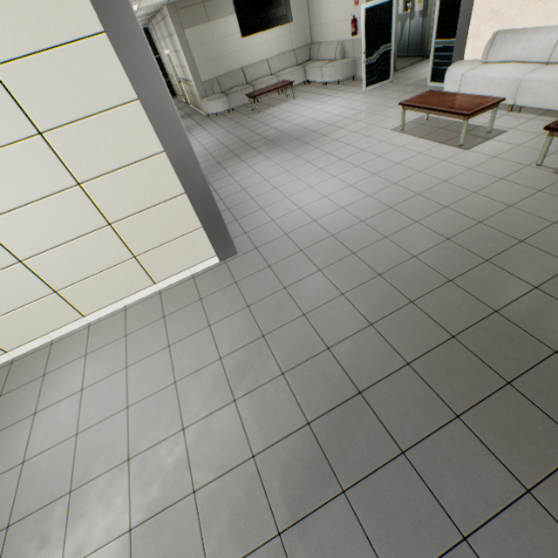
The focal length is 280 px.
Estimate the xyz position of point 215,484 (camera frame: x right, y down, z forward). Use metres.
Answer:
(-0.48, 1.56, 2.12)

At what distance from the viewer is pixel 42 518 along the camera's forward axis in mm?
2232

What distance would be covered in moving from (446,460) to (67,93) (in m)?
4.22

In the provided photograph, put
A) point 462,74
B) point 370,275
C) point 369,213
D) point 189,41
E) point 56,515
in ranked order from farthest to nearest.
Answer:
point 189,41 > point 462,74 > point 369,213 > point 370,275 > point 56,515

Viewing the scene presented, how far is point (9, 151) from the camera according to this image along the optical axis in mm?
2533

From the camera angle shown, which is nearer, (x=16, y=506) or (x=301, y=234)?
(x=16, y=506)

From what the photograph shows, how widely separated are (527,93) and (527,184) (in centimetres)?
259

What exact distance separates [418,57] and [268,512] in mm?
13701

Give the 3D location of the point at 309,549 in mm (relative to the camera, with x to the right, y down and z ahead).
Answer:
(190, 1706, 1758)

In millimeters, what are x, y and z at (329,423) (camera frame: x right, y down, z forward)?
(403, 1161, 2244)

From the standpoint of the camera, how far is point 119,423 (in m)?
2.66

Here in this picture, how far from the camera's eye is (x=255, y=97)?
936cm

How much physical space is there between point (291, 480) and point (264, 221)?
3577 millimetres

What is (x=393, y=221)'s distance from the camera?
385cm

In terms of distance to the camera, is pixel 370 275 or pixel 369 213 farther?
pixel 369 213

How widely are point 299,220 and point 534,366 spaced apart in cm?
323

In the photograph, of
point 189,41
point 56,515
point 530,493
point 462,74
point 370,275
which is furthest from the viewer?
point 189,41

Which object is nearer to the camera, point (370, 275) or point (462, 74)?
point (370, 275)

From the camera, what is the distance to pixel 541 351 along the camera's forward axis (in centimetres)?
226

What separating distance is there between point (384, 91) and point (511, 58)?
3296 millimetres

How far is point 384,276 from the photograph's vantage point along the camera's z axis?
3.19 m

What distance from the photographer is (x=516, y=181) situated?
3.86m

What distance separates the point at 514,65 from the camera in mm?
5273
